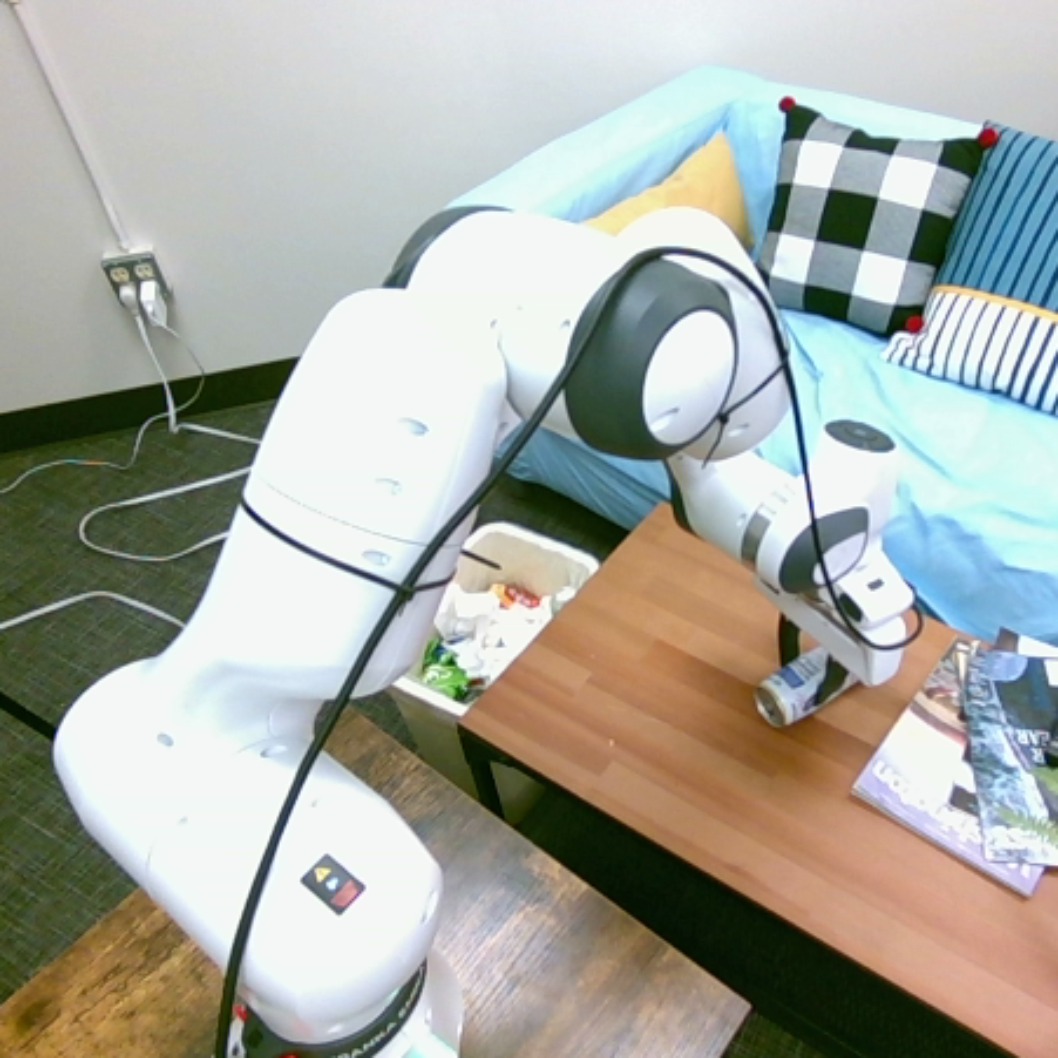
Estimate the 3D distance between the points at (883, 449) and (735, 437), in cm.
25.3
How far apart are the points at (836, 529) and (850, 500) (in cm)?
3.8
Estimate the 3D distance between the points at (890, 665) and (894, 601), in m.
0.070
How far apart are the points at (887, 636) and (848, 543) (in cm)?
14.1
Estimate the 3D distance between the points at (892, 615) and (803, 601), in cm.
11.6
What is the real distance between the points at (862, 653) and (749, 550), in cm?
19.1
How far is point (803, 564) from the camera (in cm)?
81.7
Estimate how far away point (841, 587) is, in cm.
91.6
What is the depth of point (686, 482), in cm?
85.0
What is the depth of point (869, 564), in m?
0.922
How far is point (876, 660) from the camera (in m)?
0.926
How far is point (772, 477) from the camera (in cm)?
85.4
